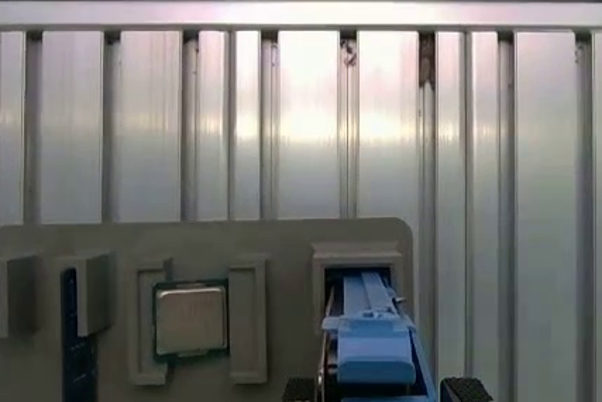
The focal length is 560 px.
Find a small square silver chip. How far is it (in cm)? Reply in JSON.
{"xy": [189, 311], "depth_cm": 26.0}
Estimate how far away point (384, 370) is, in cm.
12.3
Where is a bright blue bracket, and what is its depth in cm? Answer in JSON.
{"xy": [371, 332], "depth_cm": 13.8}
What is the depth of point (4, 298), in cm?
24.8
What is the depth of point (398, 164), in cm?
28.2
